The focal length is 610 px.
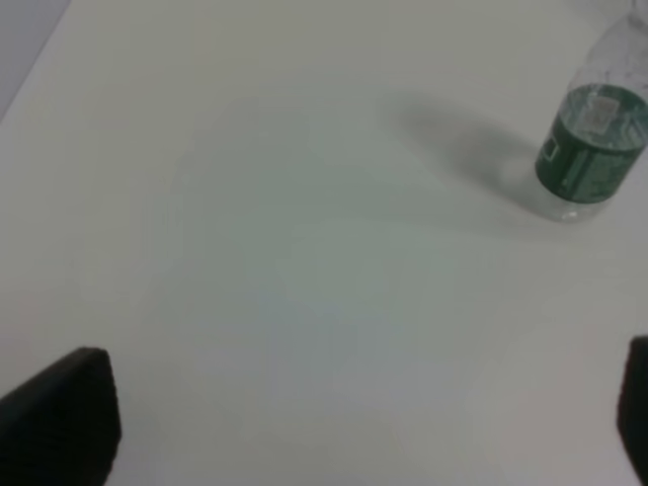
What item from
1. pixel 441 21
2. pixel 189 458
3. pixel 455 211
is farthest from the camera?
pixel 441 21

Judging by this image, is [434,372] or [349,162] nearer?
[434,372]

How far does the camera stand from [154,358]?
1.081ft

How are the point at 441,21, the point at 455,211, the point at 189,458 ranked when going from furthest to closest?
the point at 441,21, the point at 455,211, the point at 189,458

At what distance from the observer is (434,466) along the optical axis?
0.974ft

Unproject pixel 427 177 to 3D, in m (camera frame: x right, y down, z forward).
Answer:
(0.072, -0.042, 0.422)

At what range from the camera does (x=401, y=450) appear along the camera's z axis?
0.302 metres

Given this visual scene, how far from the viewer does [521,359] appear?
33.5 cm

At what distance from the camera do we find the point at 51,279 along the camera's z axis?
1.181 feet

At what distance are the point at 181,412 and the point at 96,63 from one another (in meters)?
0.313

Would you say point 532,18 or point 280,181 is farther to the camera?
point 532,18

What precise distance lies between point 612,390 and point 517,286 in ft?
0.245

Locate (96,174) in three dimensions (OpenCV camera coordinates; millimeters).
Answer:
(-152, -44, 416)

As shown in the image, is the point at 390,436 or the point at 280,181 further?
the point at 280,181

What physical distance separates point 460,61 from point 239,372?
326mm

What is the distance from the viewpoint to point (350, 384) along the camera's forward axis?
324 mm

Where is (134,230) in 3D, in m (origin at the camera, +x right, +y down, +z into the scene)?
(-0.118, -0.006, 0.386)

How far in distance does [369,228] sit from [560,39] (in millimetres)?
279

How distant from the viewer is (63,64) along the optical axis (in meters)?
0.494

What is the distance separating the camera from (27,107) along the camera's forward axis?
18.01 inches

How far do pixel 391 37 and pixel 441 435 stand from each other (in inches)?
13.79

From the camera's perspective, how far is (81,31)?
1.721 ft

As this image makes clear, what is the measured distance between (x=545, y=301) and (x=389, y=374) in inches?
4.16
